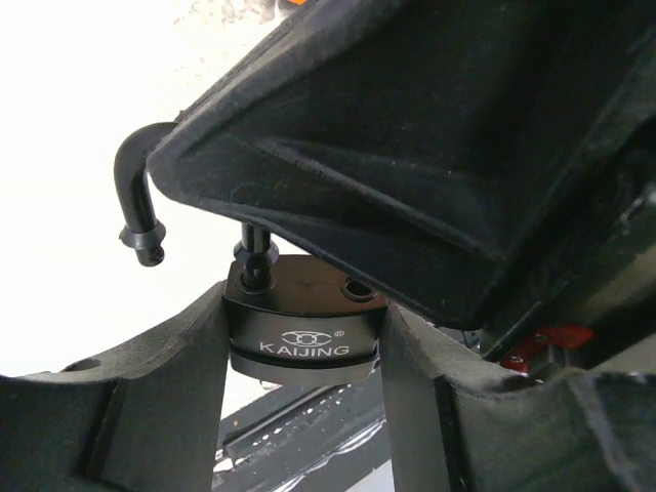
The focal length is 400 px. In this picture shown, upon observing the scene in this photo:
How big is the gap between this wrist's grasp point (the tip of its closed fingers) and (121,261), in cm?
24.8

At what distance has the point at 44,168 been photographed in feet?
0.99

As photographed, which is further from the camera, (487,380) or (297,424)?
(297,424)

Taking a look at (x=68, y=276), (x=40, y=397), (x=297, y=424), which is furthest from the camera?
(x=297, y=424)

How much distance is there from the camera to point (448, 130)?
0.06 metres

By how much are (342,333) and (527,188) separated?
0.08 meters

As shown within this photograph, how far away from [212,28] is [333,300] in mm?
298

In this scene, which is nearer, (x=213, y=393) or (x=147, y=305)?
(x=213, y=393)

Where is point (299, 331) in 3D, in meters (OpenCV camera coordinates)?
(-0.009, 0.026, 0.128)

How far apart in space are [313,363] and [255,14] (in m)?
0.32

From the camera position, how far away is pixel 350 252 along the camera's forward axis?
8.6 cm

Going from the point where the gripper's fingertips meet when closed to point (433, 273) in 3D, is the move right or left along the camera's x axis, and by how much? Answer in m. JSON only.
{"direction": "right", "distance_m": 0.027}

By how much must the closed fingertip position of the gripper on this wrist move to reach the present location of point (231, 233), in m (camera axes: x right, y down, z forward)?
(-0.080, -0.032, 0.213)

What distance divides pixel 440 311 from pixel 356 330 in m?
0.05

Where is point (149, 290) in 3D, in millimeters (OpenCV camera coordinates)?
(-153, 36, 345)

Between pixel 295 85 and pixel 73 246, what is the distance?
0.32 meters

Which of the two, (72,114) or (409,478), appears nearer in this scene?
(409,478)

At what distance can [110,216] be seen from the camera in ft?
1.07

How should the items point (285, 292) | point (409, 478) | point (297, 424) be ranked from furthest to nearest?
point (297, 424), point (285, 292), point (409, 478)

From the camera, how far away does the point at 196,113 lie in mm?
80

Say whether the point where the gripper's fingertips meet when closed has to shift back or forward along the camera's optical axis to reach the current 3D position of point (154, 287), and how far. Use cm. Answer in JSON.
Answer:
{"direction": "forward", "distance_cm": 19.7}

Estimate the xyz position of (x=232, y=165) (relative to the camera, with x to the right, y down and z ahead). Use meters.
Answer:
(-0.019, -0.017, 0.082)

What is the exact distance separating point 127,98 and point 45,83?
5.5cm

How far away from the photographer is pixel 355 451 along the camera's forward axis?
0.45 metres

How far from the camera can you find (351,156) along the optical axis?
0.234 ft

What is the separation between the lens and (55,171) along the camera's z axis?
0.31 m

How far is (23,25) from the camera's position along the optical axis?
11.20 inches
